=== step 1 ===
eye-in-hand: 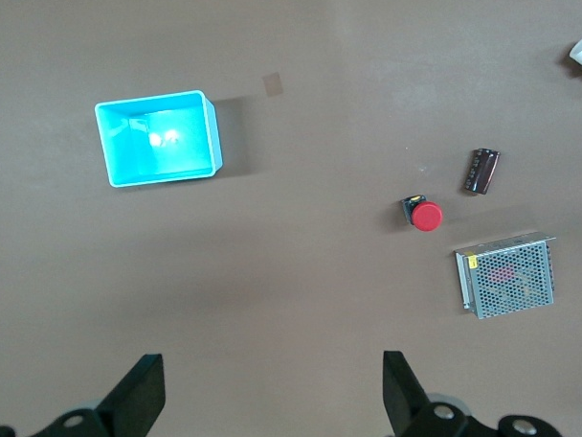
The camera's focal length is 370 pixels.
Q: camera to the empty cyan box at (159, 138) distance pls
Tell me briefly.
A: Looking through the camera, the empty cyan box at (159, 138) is about 21.6 inches away.
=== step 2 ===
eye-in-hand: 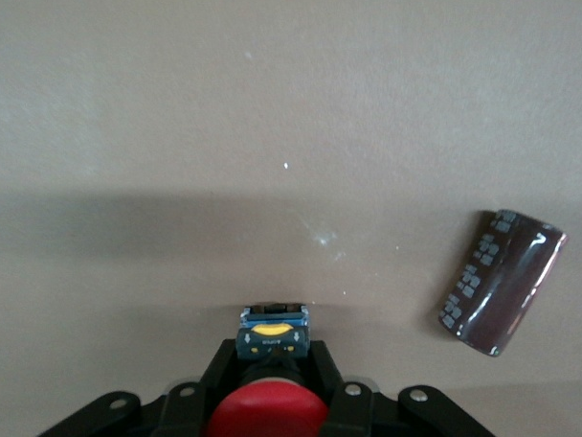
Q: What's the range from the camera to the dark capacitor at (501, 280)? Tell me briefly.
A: In camera coordinates, the dark capacitor at (501, 280) has a depth of 6.1 inches.
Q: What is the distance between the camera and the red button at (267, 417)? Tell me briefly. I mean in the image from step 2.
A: From where the picture was taken, the red button at (267, 417) is about 4.0 inches away.
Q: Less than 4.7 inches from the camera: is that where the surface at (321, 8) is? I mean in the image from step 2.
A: no
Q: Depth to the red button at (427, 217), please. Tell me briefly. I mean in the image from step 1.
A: The z-distance from the camera to the red button at (427, 217) is 18.6 inches.
